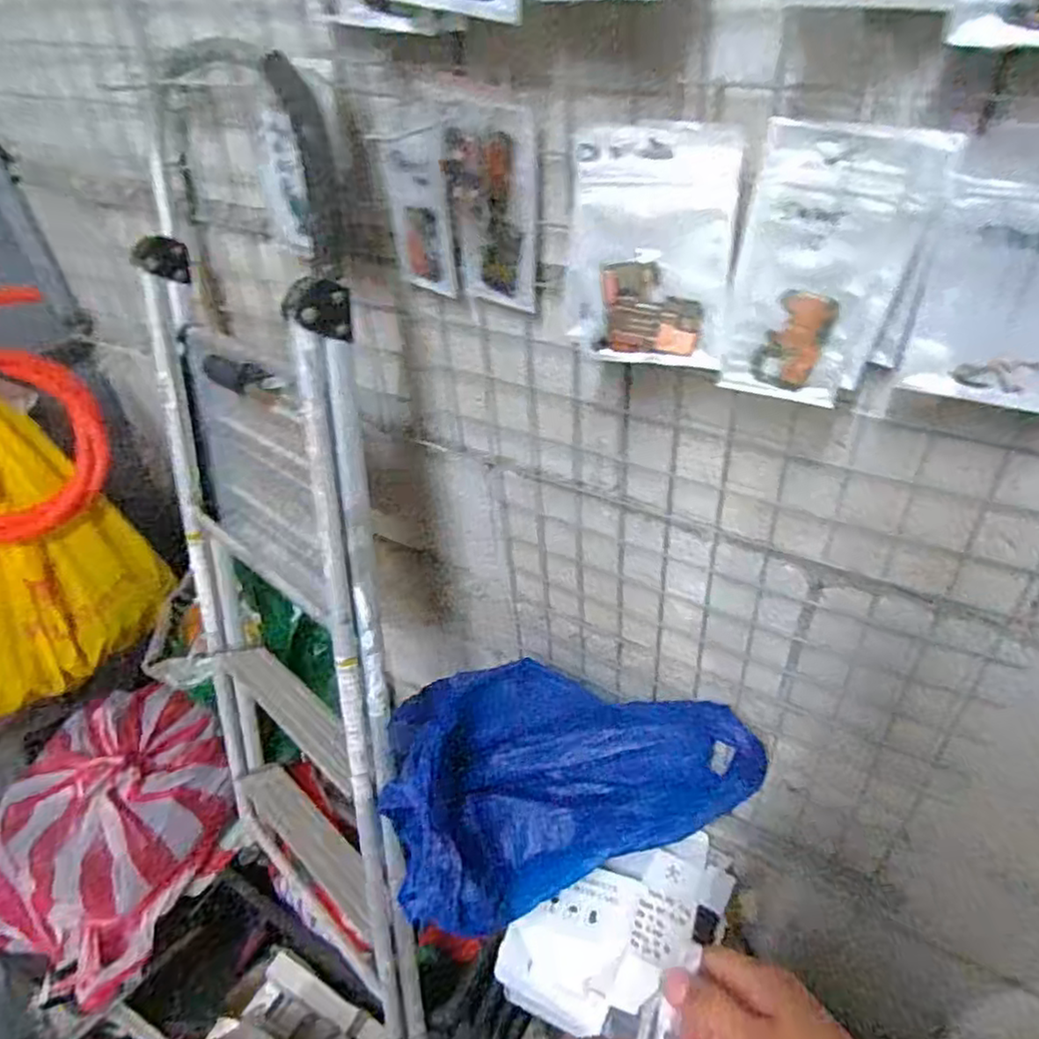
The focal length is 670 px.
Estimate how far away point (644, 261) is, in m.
0.455
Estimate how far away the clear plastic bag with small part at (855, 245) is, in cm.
44.2
